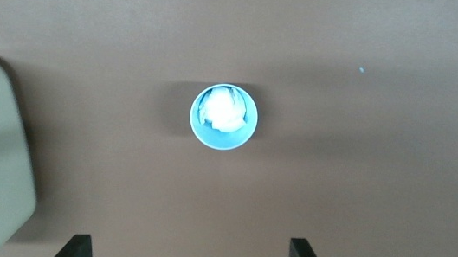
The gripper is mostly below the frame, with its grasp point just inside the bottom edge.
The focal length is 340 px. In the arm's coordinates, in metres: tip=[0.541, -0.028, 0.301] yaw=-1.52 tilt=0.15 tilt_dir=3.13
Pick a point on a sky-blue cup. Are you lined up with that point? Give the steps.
Sky-blue cup: at (218, 140)
Going straight down, the gripper lands at: (205, 130)
Offset right in the image: about 0.015 m
Offset up in the image: about -0.012 m
Image right, in the arm's axes = (cos(yaw), sin(yaw)) = (cos(-1.52), sin(-1.52)) = (0.051, -0.999)
Image up, in the arm's axes = (-sin(yaw), cos(yaw)) = (0.999, 0.051)
Move = offset right * image right + offset up * image up = 0.015 * (0.051, -0.999) + (-0.012) * (0.999, 0.051) = (-0.011, -0.016) m
Goal = tip + move = (0.541, -0.028) + (-0.011, -0.016) = (0.530, -0.044) m
Distance to move = sqrt((-0.011)^2 + (-0.016)^2) = 0.019 m
Lined up (within 0.02 m)? 0.019 < 0.02, so yes
